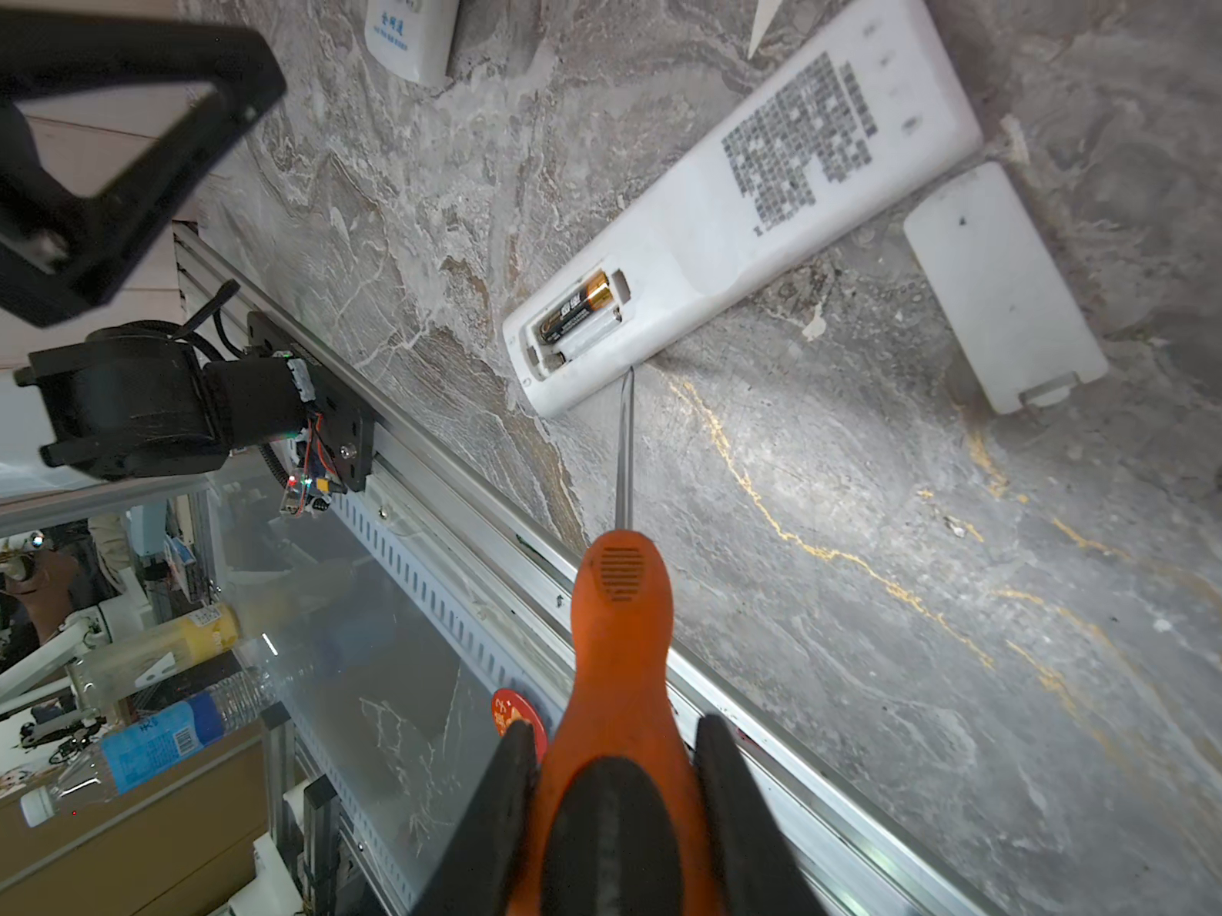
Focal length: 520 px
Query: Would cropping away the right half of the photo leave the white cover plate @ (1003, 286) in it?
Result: no
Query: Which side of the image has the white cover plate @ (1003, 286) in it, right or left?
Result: right
